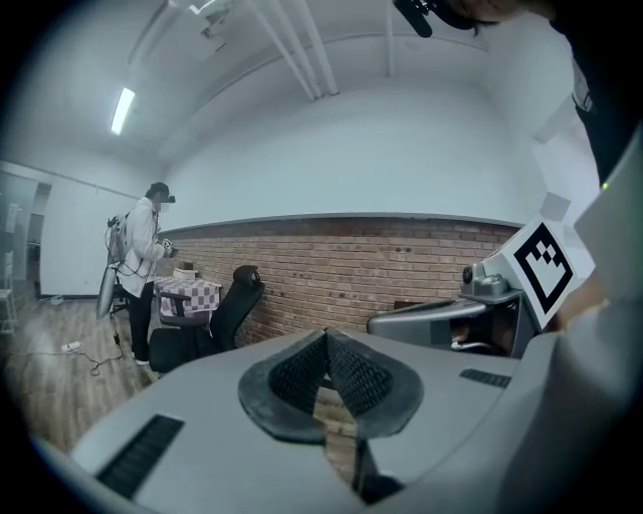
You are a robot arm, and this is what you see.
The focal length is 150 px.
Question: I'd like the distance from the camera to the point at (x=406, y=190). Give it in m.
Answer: 0.888m

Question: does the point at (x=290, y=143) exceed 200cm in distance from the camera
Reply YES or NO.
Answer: NO

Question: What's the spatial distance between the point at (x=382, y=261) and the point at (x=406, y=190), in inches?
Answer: 20.2in

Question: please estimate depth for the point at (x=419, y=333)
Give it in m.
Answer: 0.104m

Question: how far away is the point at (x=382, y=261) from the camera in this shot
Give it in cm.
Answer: 103.5cm

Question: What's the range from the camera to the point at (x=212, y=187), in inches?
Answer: 59.9in

